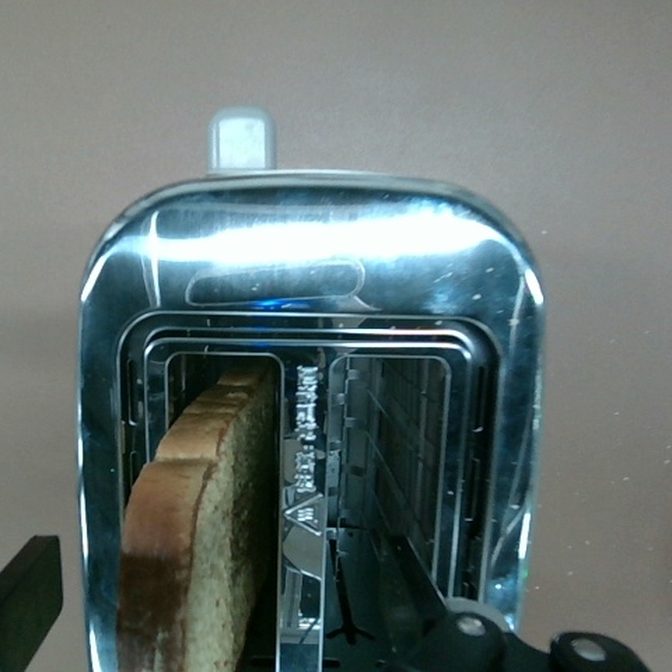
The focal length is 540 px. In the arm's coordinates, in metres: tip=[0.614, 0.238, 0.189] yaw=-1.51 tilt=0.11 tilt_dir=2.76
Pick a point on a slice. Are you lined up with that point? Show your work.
Slice: at (198, 538)
Spot straight below the gripper: (222, 547)
Gap right in the picture ~ -0.005 m
Gap up in the picture ~ 0.013 m
Picture right, in the arm's axes = (cos(yaw), sin(yaw)) = (cos(-1.51), sin(-1.51)) = (0.061, -0.998)
Picture up, in the arm's axes = (-sin(yaw), cos(yaw)) = (0.998, 0.061)
Move = gap right * picture right + gap up * picture up = -0.005 * (0.061, -0.998) + 0.013 * (0.998, 0.061) = (0.013, 0.006) m
New position = tip + move = (0.614, 0.238) + (0.013, 0.006) = (0.627, 0.244) m
Length of the move = sqrt(0.013**2 + 0.006**2) = 0.014 m
Lined up (within 0.02 m)? 0.014 < 0.02, so yes
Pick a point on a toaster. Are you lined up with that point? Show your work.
Toaster: at (387, 293)
Spot straight below the gripper: (222, 547)
Gap right in the picture ~ 0.050 m
Gap up in the picture ~ 0.075 m
Picture right, in the arm's axes = (cos(yaw), sin(yaw)) = (cos(-1.51), sin(-1.51)) = (0.061, -0.998)
Picture up, in the arm's axes = (-sin(yaw), cos(yaw)) = (0.998, 0.061)
Move = gap right * picture right + gap up * picture up = 0.050 * (0.061, -0.998) + 0.075 * (0.998, 0.061) = (0.078, -0.045) m
New position = tip + move = (0.614, 0.238) + (0.078, -0.045) = (0.692, 0.193) m
Length of the move = sqrt(0.078**2 + (-0.045)**2) = 0.090 m
Lined up (within 0.02 m)? 0.090 >= 0.02, so no
